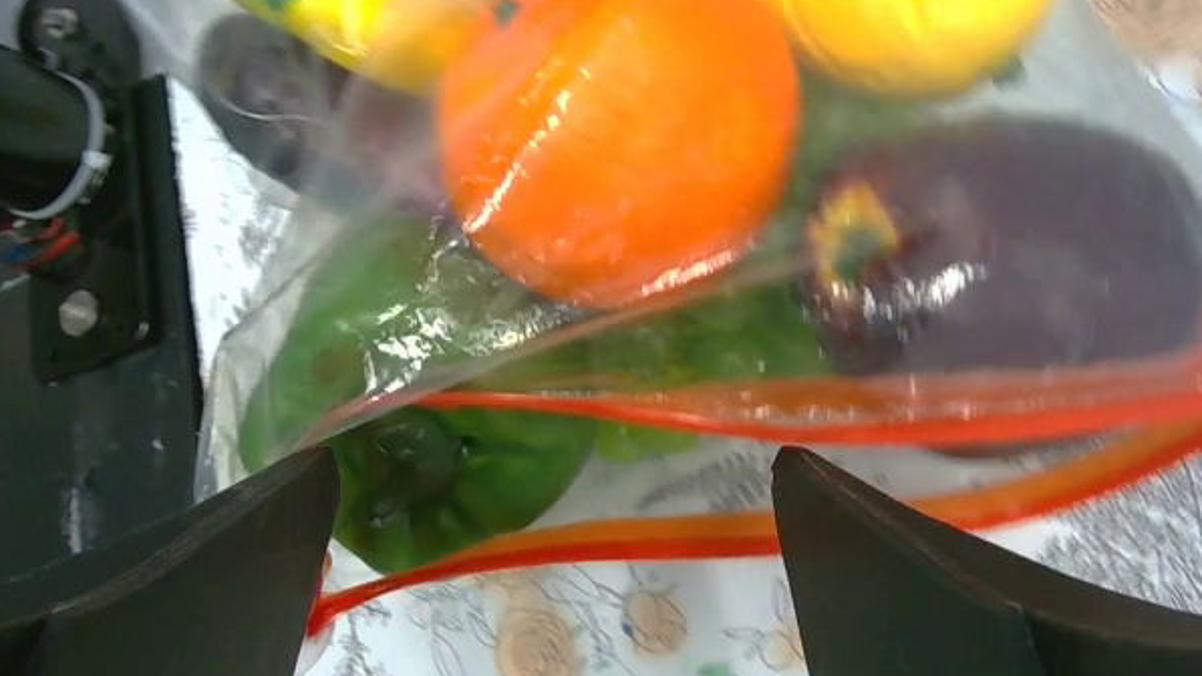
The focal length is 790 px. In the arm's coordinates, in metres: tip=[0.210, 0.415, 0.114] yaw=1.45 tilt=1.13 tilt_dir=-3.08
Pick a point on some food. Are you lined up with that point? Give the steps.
Food: at (609, 196)
Spot straight below the gripper: (672, 496)
Gap right in the image: about 0.014 m, after correcting for the viewing angle (in raw pixels, the point is left of the landing spot)
Gap up in the image: about 0.049 m
Image right, in the arm's axes = (cos(yaw), sin(yaw)) = (cos(1.45), sin(1.45)) = (0.121, 0.993)
Image up, in the arm's axes = (-sin(yaw), cos(yaw)) = (-0.993, 0.121)
Move = gap right * image right + gap up * image up = 0.014 * (0.121, 0.993) + 0.049 * (-0.993, 0.121) = (-0.047, 0.020) m
Target = tip + move = (0.210, 0.415) + (-0.047, 0.020) = (0.163, 0.435) m
Length of the move = sqrt((-0.047)^2 + 0.020^2) = 0.051 m
Lined up (within 0.02 m)? 0.051 >= 0.02, so no
